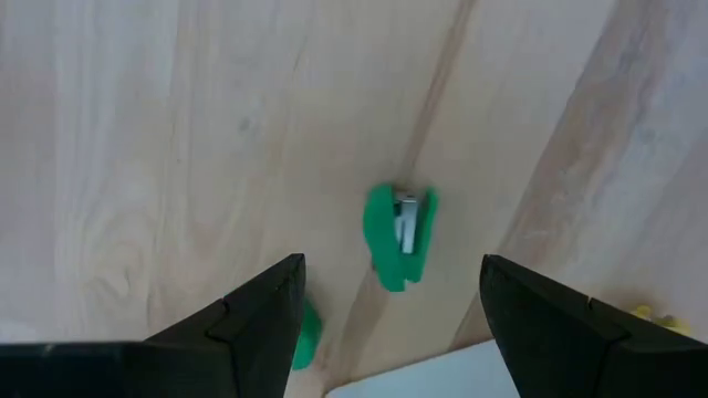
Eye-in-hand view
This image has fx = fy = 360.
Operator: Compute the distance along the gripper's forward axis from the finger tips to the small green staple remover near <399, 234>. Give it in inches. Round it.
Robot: Roughly 1 inch ahead of the tips.
